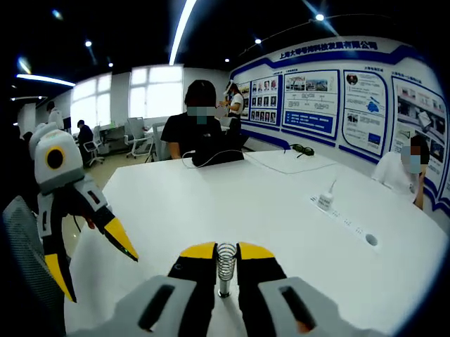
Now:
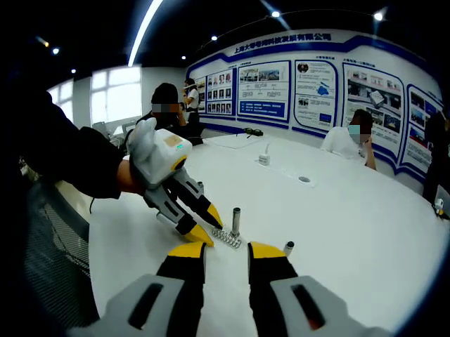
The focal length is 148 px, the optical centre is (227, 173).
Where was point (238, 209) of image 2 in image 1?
out of view
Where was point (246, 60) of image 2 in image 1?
[292, 67]
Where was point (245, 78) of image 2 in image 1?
[292, 86]
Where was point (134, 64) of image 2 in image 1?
[176, 64]
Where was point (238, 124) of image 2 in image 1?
[281, 136]
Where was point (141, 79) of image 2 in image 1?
[183, 79]
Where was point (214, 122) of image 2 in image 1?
[257, 131]
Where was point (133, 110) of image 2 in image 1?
[174, 109]
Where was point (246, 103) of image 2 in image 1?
[292, 114]
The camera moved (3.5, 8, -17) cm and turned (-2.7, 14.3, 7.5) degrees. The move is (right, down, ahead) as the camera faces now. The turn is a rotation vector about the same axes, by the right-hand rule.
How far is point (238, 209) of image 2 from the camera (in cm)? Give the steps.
Same point in image 1: out of view, so can't triangulate
Depth ≈ 22.6 cm
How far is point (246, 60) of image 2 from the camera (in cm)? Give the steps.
Same point in image 1: (292, 67)
Lens distortion: too large to triangulate
Depth ≈ 226.8 cm
